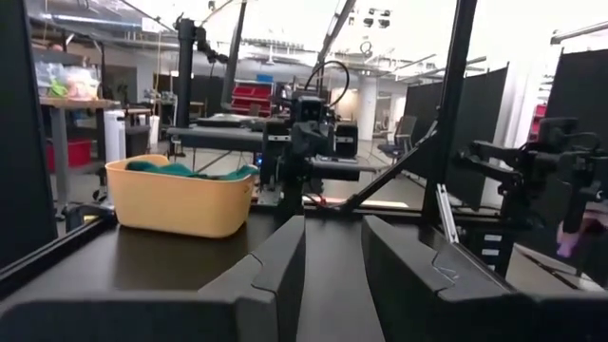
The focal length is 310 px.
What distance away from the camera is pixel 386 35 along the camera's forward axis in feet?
16.227

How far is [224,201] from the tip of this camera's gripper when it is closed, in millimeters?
494

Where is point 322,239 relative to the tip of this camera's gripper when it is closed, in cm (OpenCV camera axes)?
(2.2, 11.5, 51.9)

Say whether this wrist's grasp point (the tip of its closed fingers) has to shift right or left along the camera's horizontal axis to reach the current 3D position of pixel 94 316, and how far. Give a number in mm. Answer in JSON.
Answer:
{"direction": "left", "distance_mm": 35}

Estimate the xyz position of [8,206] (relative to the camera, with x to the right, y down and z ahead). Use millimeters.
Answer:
(-1393, 152, 1422)

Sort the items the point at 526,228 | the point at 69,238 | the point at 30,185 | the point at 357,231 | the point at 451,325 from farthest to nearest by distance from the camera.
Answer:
the point at 30,185
the point at 526,228
the point at 357,231
the point at 69,238
the point at 451,325

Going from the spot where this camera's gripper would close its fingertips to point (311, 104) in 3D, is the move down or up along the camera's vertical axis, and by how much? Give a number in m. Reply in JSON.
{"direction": "up", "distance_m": 0.157}

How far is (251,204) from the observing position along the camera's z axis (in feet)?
2.532

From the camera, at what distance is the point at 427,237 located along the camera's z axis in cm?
69.7

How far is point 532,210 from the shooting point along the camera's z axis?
2.690 ft

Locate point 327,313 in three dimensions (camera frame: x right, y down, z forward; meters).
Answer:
(0.027, 0.183, 0.401)

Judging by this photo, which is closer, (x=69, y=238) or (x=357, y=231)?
(x=69, y=238)

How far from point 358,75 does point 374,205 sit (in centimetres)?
474.9

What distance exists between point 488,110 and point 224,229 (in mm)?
3444

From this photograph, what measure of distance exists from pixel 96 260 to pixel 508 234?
3.059 ft

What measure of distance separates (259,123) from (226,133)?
22.9 cm

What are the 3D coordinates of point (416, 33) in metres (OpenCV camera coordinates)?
(1.752, -2.238, 4.870)

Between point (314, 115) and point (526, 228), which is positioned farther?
point (526, 228)

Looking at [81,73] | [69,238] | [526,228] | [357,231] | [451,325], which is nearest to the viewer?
[451,325]

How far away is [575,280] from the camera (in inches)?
101.72

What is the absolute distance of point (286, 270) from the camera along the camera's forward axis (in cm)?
6.6

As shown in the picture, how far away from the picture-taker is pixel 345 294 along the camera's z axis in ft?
1.480

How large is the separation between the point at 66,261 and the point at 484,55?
4.152 meters

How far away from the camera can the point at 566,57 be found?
7.970ft

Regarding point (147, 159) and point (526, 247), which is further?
point (526, 247)

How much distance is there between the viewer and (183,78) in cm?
116.5

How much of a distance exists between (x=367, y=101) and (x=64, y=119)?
4137 mm
